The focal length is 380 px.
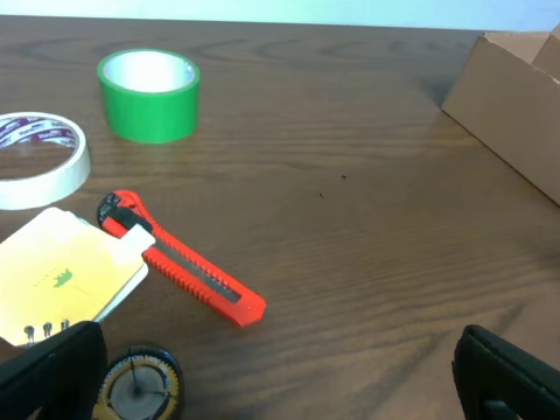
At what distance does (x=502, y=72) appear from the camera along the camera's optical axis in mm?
438

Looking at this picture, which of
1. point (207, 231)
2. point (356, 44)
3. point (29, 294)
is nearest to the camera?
point (29, 294)

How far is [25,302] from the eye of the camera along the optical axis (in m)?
0.228

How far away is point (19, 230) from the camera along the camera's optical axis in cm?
26.1

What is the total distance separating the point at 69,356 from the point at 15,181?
0.250 m

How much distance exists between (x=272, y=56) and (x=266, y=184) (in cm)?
29.7

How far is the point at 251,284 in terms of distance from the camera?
292 mm

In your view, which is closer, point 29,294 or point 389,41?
point 29,294

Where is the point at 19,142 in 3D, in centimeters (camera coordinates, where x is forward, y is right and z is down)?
(33.2, -23.2, -5.9)

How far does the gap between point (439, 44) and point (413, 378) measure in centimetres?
73.4

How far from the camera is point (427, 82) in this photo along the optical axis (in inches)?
25.32

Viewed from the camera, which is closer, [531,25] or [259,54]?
[259,54]

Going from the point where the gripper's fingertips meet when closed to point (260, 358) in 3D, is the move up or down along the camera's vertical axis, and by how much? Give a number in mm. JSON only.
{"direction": "down", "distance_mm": 65}

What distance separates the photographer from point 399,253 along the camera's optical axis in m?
0.342

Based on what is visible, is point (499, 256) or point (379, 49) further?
point (379, 49)

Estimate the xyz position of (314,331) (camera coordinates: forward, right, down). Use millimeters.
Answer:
(272, 25, 87)

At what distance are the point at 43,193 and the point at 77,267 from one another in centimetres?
8.2

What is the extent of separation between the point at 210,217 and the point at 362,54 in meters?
0.478

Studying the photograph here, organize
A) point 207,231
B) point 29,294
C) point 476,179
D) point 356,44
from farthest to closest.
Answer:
1. point 356,44
2. point 476,179
3. point 207,231
4. point 29,294

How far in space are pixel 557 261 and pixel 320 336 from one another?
0.853 feet

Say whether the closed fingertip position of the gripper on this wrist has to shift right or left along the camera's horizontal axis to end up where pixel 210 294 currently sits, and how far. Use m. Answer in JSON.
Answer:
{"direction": "left", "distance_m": 0.046}

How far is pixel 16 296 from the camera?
0.230 meters

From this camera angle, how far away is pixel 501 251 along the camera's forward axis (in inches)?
14.34

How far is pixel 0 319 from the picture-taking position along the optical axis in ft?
0.722

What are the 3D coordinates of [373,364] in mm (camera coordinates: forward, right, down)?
(258, 64, 106)

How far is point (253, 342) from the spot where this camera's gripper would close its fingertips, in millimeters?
174

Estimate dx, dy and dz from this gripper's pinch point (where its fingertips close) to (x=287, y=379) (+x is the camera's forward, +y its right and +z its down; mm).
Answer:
(147, 6, 75)
